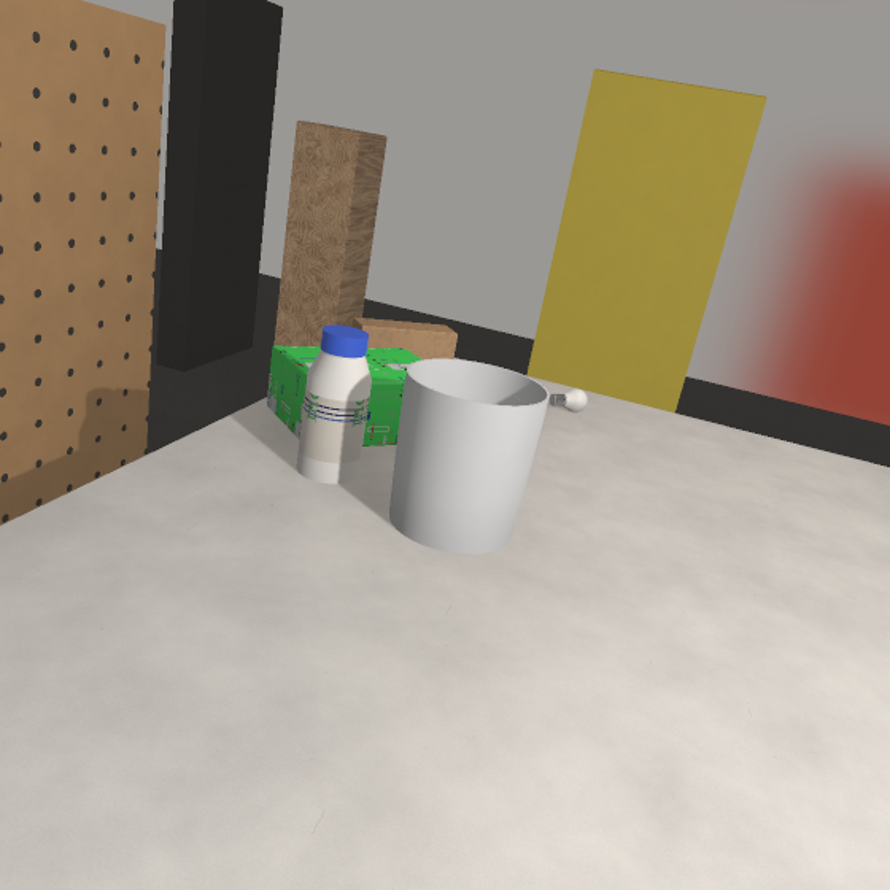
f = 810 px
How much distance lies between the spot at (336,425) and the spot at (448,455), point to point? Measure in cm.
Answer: 10.1 centimetres
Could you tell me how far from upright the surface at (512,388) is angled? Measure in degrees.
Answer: 1°
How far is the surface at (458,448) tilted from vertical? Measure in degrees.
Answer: 2°
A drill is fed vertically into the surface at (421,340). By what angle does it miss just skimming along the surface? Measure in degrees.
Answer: 0°
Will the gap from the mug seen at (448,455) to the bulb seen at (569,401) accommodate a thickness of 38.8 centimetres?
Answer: no
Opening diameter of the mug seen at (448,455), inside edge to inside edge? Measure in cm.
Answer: 8.3 centimetres
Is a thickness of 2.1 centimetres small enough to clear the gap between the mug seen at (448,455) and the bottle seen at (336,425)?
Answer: yes
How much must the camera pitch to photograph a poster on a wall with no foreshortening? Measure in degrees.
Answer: 21°
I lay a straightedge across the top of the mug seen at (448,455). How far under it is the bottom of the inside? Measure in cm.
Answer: 8.9 centimetres
